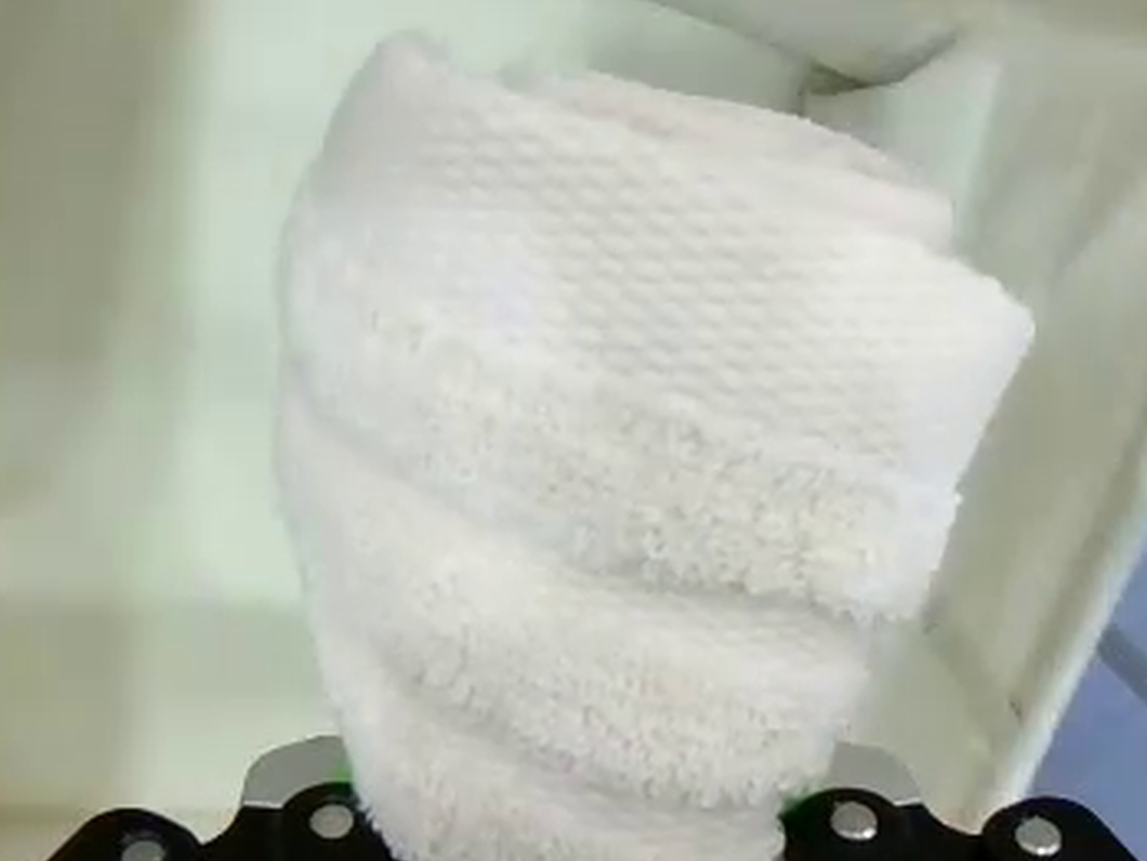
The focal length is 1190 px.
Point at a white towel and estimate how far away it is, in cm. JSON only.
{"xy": [647, 367], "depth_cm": 9.8}
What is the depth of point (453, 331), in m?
0.101
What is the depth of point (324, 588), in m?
0.113
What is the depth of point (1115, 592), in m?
0.209
